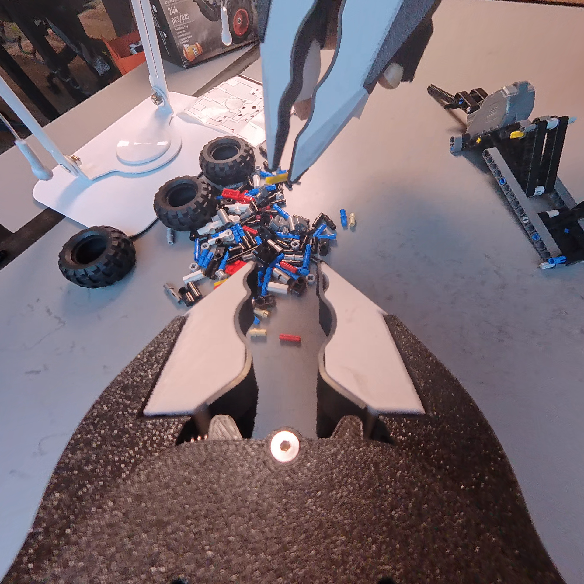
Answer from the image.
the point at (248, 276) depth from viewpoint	121 millimetres.
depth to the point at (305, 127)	144 millimetres.
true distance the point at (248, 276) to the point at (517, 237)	227 millimetres.
